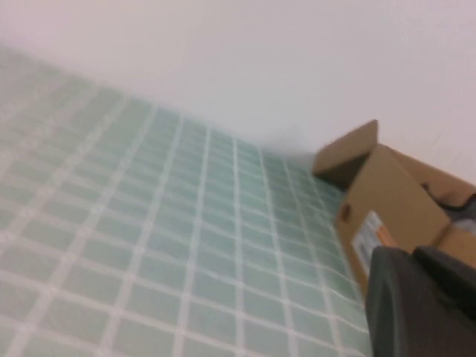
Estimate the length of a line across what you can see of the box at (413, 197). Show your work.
True size: about 18.1 cm
Endpoints: (336, 229), (460, 179)
Apparent size = sqrt((460 - 336)^2 + (229 - 179)^2) = 134 px
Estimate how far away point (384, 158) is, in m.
0.558
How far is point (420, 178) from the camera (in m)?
0.618
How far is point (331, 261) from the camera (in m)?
0.546
